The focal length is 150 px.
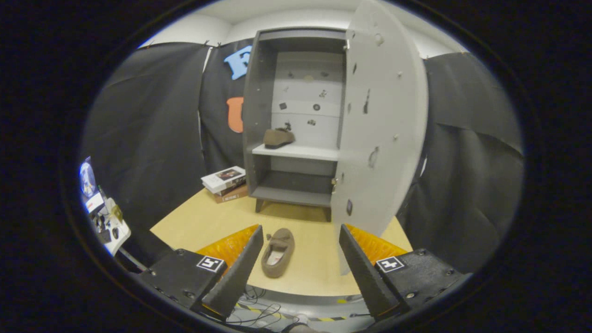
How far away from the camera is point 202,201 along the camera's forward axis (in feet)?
2.371

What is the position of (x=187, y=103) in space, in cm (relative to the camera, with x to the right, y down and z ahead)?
(-84.9, -56.5, 81.8)

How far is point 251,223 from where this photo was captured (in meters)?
0.625

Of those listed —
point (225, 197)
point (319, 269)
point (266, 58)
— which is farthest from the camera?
point (225, 197)

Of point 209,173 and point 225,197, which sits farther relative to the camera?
point 209,173

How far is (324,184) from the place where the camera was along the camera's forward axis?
2.445 ft

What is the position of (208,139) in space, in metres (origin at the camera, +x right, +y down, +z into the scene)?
(-0.728, -0.260, 1.082)

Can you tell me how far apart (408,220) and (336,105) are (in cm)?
125.2

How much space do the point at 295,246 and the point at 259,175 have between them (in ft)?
1.321

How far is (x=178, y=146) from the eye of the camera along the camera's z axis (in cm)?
84.8

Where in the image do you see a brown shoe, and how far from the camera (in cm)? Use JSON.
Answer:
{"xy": [277, 251], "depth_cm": 42.5}

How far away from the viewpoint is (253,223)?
621 millimetres

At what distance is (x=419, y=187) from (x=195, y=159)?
1.891 m

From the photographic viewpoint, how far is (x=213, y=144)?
109.1 centimetres

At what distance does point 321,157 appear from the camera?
1.814 ft

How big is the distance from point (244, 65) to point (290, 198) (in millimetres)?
1143

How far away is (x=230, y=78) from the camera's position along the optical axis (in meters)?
0.893

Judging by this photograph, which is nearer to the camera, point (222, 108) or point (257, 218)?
point (257, 218)

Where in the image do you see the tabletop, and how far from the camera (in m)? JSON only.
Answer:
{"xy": [319, 264], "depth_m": 0.407}

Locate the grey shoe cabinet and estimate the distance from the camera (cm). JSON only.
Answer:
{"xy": [259, 116], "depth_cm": 60.5}
